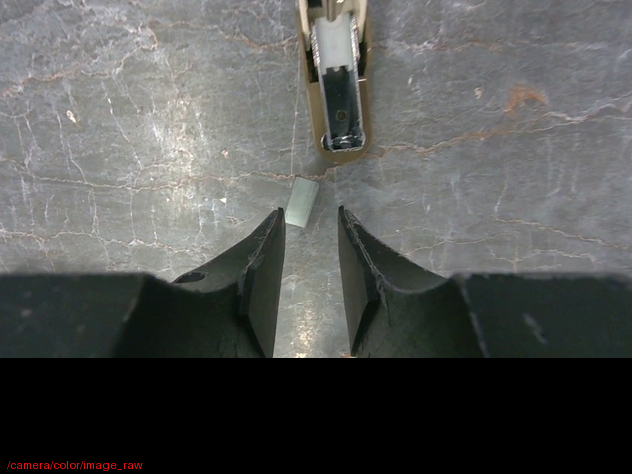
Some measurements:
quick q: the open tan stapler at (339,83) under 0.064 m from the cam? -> No.
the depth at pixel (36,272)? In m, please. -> Around 0.176 m.
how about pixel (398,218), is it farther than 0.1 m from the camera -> Yes.
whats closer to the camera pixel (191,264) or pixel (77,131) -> Pixel (77,131).
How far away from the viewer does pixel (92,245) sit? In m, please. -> Around 0.171 m.
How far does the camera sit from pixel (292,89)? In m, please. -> Around 0.147 m.
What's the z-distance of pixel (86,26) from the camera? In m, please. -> Around 0.137 m.
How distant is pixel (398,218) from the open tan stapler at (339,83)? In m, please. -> Around 0.078 m.
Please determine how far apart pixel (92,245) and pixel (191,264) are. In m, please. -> Around 0.053 m.
